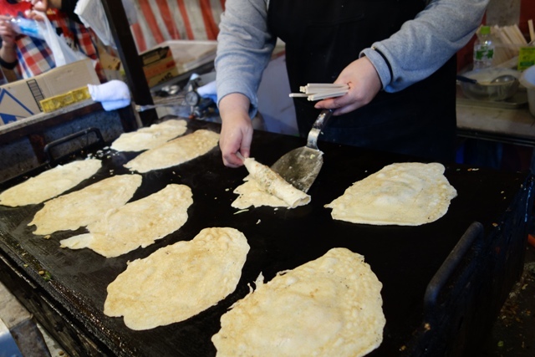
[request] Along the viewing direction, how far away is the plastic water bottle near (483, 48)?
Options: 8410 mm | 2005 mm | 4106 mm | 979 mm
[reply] 2005 mm
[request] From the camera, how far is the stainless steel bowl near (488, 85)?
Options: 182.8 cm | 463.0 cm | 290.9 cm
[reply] 182.8 cm
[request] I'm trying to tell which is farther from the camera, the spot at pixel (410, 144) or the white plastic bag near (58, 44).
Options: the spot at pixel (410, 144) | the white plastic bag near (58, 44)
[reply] the white plastic bag near (58, 44)
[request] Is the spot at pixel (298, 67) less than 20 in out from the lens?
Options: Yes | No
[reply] No
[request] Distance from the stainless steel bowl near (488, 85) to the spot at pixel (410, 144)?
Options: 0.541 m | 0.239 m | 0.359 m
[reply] 0.541 m
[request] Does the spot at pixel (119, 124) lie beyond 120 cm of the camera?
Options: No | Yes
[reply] Yes
